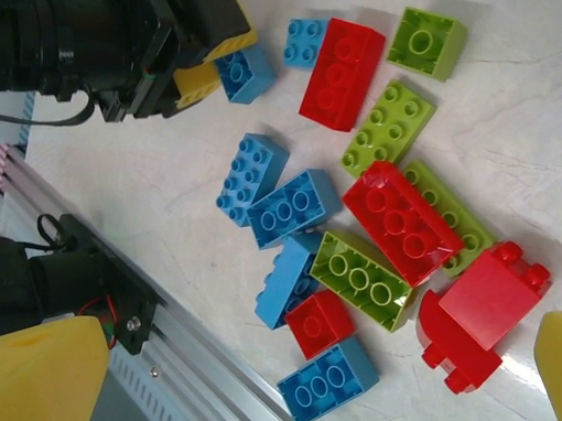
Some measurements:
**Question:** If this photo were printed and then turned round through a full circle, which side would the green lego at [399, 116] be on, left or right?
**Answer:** right

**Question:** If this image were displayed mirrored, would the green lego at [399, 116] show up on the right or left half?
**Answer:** left

